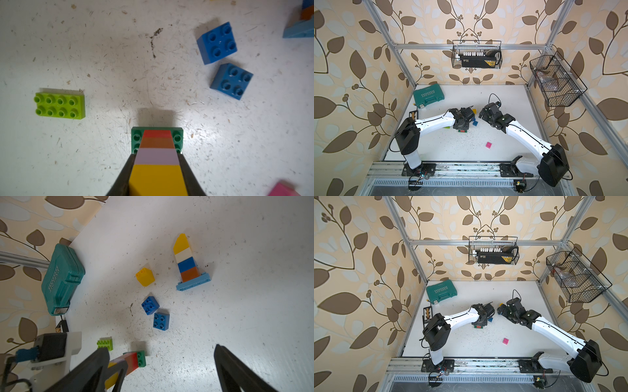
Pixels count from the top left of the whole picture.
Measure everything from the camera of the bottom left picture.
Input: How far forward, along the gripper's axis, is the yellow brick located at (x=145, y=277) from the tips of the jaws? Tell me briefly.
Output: 19.4 centimeters along the approach axis.
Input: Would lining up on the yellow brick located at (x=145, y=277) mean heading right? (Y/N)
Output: N
